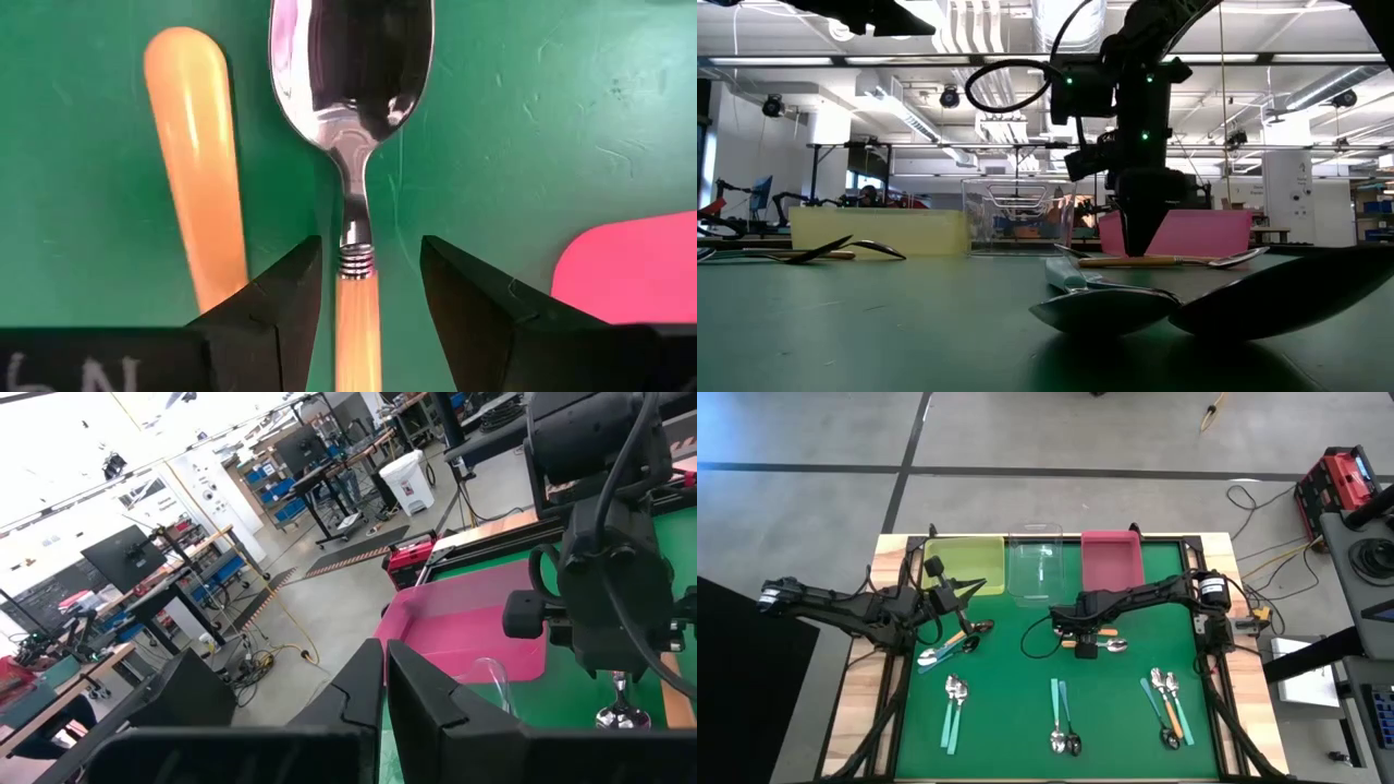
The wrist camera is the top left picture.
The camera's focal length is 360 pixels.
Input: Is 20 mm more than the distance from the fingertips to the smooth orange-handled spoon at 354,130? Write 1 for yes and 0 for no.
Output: 0
